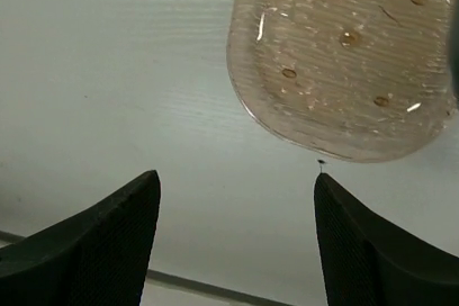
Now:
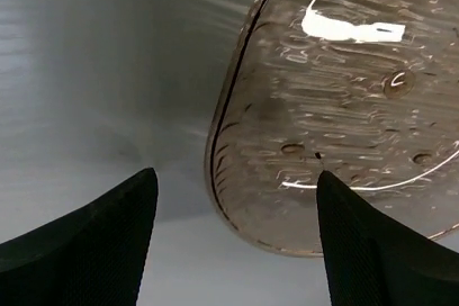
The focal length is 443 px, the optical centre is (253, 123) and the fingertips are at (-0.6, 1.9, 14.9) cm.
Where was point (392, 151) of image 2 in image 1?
[357, 92]
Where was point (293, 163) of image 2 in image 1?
[288, 85]
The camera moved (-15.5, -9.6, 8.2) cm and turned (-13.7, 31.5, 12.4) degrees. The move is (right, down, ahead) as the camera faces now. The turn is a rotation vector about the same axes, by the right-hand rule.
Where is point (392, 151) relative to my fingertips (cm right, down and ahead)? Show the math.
Same point in image 1: (357, 92)
Lens distortion: small
With the camera's turn undone = (357, 92) rotated by (13.7, -31.5, -12.4) degrees = (83, -19)
Shift in x = 83 - 392 = -309 px
Pixels from centre = 83 - 253 = -170 px
Depth = (focal length * move right - pixels from centre * move ahead) / shift = (443 * (-15.5) - (-170) * 8.2) / (-309) = (-6866.5 - (-1394)) / (-309) = -5472.5 / (-309) = 17.7 cm
Right of the camera = (x - centre x) * depth / focal length = (392 - 253) * 17.7 / 443 = 5.6 cm
Down from the camera = (y - centre y) * depth / focal length = (151 - 123) * 17.7 / 443 = 1.1 cm
From the fingertips = (right, down, depth) - fingertips = (5.6, 1.1, 17.7) - (-0.6, 1.9, 14.9) = (6.2, -0.8, 2.8) cm
Would closing now pinch that exact spot? no
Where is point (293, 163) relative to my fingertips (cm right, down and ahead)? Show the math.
Same point in image 1: (288, 85)
Lens distortion: small
With the camera's turn undone = (288, 85) rotated by (13.7, -31.5, -12.4) degrees = (-2, -18)
Shift in x = -2 - 293 = -295 px
Pixels from centre = -2 - 253 = -255 px
Depth = (focal length * move right - pixels from centre * move ahead) / shift = (443 * (-15.5) - (-255) * 8.2) / (-295) = (-6866.5 - (-2091)) / (-295) = -4775.5 / (-295) = 16.2 cm
Right of the camera = (x - centre x) * depth / focal length = (293 - 253) * 16.2 / 443 = 1.5 cm
Down from the camera = (y - centre y) * depth / focal length = (163 - 123) * 16.2 / 443 = 1.5 cm
From the fingertips = (right, down, depth) - fingertips = (1.5, 1.5, 16.2) - (-0.6, 1.9, 14.9) = (2.1, -0.4, 1.3) cm
Would closing now pinch that exact spot? maybe
